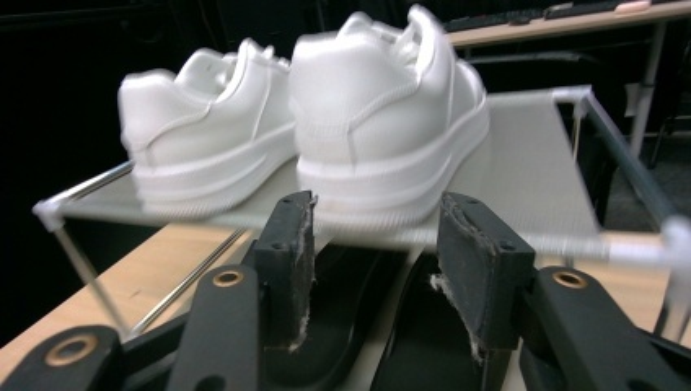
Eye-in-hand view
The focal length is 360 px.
Roughly how far is the spot at (450, 199) from the spot at (483, 25) in the actual scene, in mm? Roughly is fine. Digits only. 1740
Tell me the distance from the camera to the spot at (134, 287). Answer in mm. Roughly is fine. Digits only. 520
Tell me the distance from the camera to the spot at (567, 194). Answer in mm. Roughly is fine. Digits only. 204
